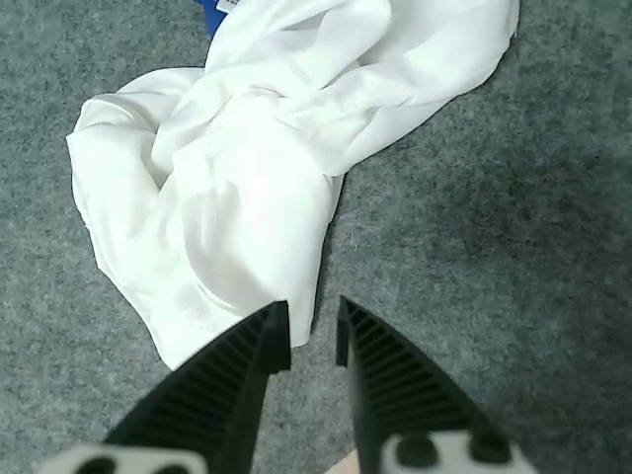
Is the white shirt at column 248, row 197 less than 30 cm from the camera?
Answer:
yes
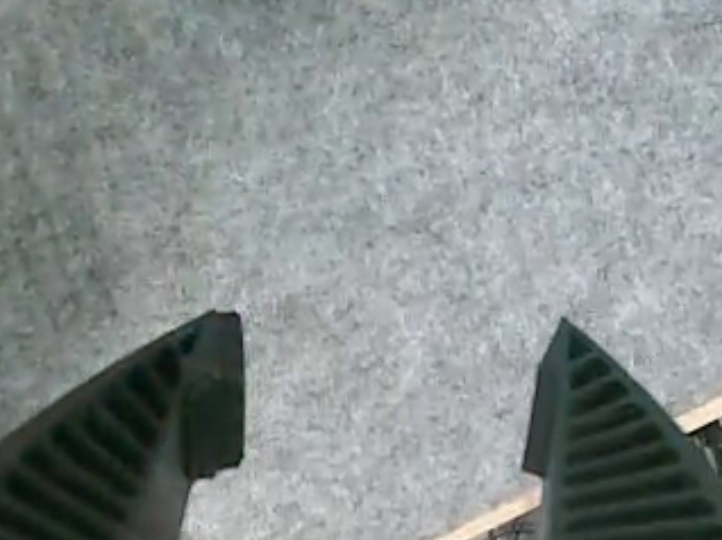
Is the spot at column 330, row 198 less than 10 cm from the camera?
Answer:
no
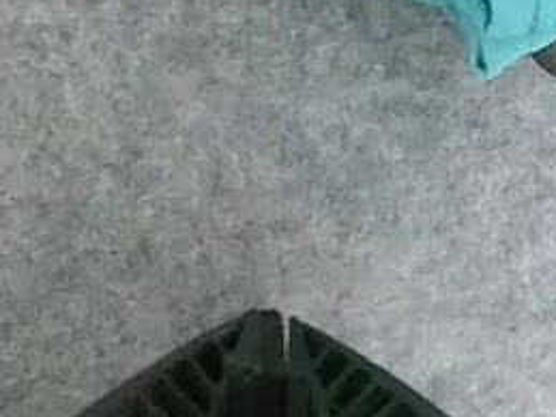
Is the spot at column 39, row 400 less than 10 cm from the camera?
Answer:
no
